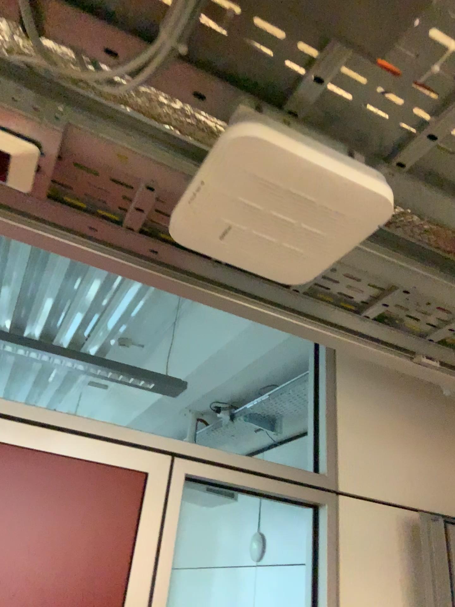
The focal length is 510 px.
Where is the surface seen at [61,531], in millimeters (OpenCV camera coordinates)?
(-339, 481, 1041)

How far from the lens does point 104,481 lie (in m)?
1.12

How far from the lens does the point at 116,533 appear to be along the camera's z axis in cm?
109

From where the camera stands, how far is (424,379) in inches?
49.8

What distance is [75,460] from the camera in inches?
43.9

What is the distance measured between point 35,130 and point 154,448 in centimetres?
81

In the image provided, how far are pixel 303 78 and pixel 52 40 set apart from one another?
0.28 metres

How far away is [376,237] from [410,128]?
0.25 meters

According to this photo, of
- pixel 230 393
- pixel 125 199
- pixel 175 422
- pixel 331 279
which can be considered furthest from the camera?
pixel 175 422

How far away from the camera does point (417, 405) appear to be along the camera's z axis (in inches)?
64.1

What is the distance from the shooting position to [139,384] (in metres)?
2.33

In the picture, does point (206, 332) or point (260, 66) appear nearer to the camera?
point (260, 66)

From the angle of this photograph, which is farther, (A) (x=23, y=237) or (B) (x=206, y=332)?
(B) (x=206, y=332)

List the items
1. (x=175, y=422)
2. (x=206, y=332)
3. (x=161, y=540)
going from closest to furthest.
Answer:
(x=161, y=540), (x=206, y=332), (x=175, y=422)

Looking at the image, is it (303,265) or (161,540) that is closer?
(303,265)

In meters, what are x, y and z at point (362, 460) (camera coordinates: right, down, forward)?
(0.39, 0.47, 1.45)

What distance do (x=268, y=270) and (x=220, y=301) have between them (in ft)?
0.79

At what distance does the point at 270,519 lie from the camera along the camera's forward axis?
3.03 meters

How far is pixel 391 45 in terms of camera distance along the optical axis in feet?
1.39

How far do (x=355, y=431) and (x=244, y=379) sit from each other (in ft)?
5.19

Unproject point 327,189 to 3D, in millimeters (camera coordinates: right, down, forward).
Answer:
(110, -118, 556)

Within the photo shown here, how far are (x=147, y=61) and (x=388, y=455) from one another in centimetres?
132

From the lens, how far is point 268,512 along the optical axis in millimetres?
3018
